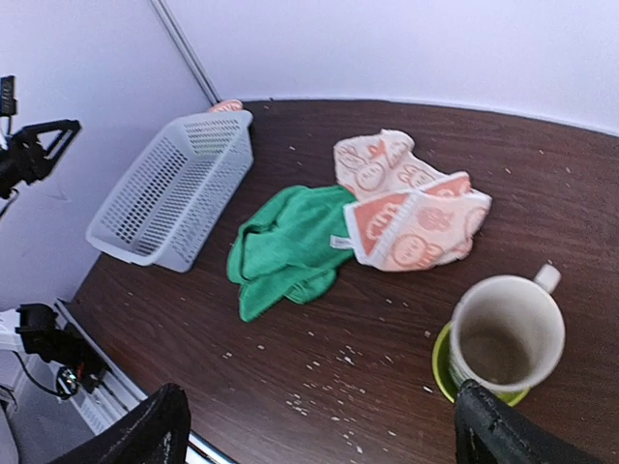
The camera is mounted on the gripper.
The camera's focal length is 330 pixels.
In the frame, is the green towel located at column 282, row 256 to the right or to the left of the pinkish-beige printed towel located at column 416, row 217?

left

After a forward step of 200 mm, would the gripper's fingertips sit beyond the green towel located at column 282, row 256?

no

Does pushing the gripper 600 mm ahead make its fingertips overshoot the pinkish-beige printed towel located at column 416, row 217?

yes

